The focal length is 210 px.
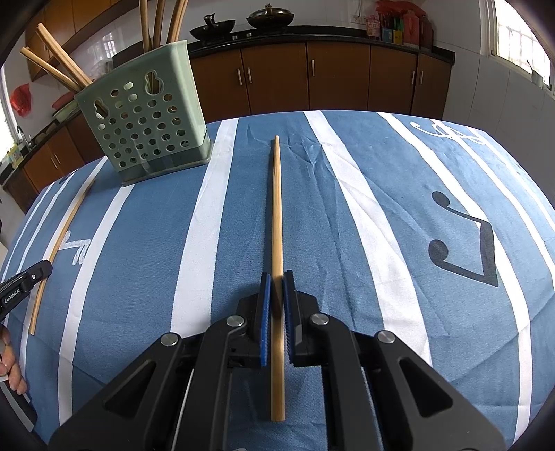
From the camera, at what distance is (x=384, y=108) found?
1241 mm

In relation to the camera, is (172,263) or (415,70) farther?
(415,70)

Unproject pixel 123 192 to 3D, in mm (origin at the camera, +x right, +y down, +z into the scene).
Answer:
(-199, -43, 223)

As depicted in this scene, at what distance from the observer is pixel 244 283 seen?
0.442 feet

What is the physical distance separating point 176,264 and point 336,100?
1449 mm

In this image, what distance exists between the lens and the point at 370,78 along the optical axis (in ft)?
3.53

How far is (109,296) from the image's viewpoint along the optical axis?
0.429 ft

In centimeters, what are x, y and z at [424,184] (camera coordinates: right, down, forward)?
(15.5, -4.4, 18.5)

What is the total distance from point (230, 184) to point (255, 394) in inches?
6.99

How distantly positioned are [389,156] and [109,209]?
0.34 metres

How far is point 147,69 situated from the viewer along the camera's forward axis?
13.2cm

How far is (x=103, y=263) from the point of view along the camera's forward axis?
15.2 cm

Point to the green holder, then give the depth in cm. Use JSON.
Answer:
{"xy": [146, 115], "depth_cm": 17.0}

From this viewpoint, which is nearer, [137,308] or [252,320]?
[252,320]

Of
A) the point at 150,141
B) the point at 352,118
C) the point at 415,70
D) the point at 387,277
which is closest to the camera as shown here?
the point at 387,277

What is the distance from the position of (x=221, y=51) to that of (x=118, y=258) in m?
1.30

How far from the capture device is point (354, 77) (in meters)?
1.08

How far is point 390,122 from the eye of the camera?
0.28 m
